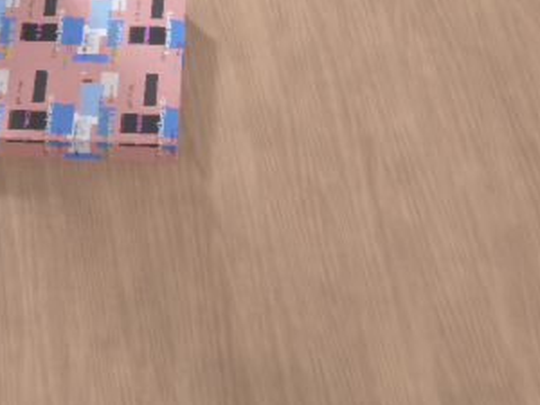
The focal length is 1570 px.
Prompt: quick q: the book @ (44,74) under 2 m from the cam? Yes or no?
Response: yes

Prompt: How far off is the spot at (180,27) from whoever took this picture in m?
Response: 1.31

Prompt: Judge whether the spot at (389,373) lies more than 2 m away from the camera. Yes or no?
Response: no

